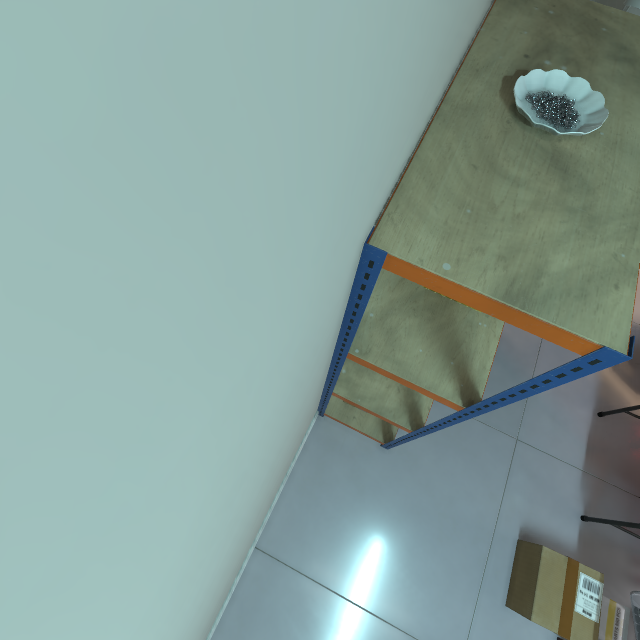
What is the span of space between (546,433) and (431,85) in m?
2.01

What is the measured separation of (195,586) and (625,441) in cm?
232.7

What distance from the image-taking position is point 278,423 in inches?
22.05

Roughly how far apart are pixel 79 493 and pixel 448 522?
199.3cm

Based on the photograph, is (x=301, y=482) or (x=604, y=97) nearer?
(x=604, y=97)

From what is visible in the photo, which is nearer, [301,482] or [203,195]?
[203,195]

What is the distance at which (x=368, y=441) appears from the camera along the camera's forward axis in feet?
6.19

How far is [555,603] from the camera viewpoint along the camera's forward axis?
4.878 feet

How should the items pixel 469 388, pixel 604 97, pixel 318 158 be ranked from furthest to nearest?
pixel 469 388 → pixel 604 97 → pixel 318 158

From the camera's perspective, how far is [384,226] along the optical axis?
0.58 meters

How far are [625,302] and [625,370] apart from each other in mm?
2070

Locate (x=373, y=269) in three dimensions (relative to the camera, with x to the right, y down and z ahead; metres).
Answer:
(0.087, -0.082, 0.604)

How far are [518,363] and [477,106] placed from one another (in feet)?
5.75

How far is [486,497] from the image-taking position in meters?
1.81

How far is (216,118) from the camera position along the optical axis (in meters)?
0.10

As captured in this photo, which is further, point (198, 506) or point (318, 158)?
point (198, 506)

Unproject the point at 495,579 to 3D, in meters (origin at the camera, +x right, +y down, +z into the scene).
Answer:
(0.793, 1.172, 1.679)

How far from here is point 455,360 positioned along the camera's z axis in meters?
0.99

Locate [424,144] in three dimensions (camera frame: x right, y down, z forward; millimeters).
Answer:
(184, -309, 654)

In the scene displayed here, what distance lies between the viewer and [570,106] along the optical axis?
69.7 cm

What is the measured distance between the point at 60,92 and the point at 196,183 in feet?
0.15

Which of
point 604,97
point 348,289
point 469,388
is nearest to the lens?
point 348,289

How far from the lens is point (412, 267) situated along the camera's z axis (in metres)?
0.56
